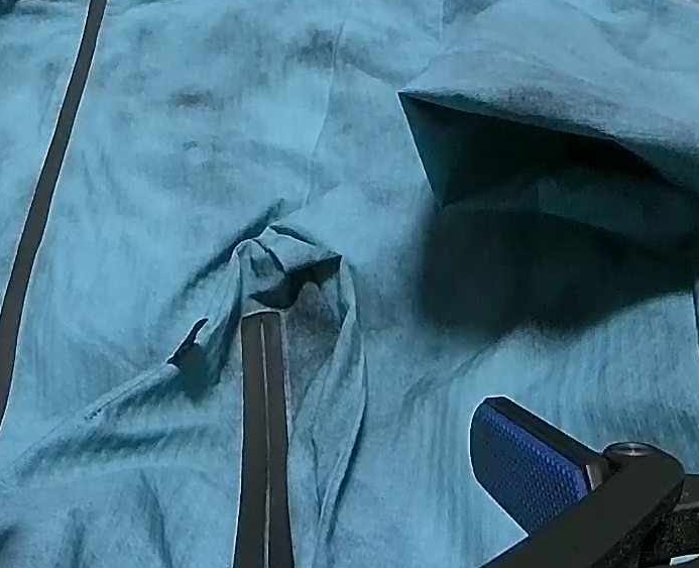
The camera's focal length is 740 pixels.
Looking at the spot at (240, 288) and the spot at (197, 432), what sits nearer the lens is the spot at (197, 432).
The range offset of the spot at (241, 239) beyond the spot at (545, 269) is 2.6 inches.
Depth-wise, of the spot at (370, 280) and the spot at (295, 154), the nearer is the spot at (370, 280).
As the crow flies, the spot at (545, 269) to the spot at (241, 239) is 5.9 inches.
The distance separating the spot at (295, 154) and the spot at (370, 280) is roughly 4.8 inches.
